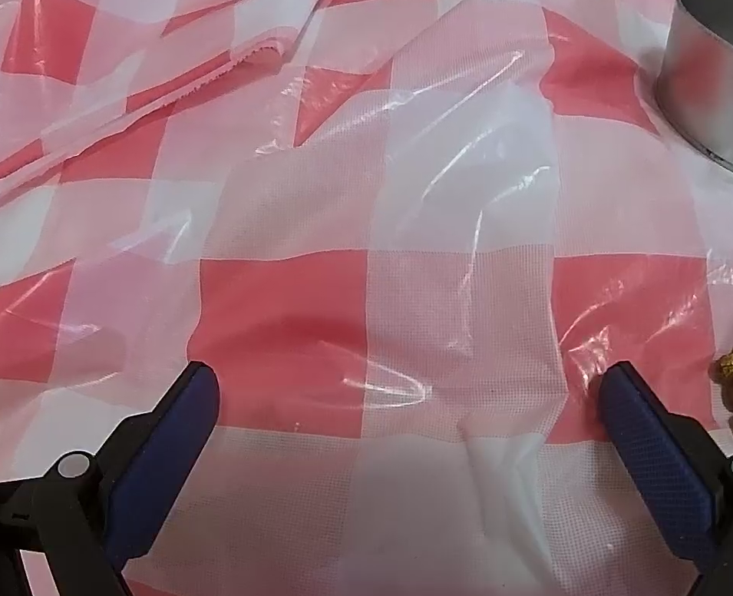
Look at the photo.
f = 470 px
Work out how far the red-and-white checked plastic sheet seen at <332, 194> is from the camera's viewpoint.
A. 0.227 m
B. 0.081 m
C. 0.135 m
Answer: C
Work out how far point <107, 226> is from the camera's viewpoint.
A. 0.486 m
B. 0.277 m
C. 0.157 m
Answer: C
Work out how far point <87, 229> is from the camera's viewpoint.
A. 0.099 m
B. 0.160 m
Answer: B
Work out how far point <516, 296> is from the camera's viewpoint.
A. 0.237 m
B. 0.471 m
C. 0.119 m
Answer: C
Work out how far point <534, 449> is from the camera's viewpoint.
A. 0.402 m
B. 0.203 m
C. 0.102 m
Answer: C
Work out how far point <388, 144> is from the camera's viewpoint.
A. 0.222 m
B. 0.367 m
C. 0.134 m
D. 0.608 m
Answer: C
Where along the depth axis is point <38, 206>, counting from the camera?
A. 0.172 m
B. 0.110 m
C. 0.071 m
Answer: A
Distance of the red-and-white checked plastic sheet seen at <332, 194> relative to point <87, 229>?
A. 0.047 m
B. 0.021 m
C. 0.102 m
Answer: C
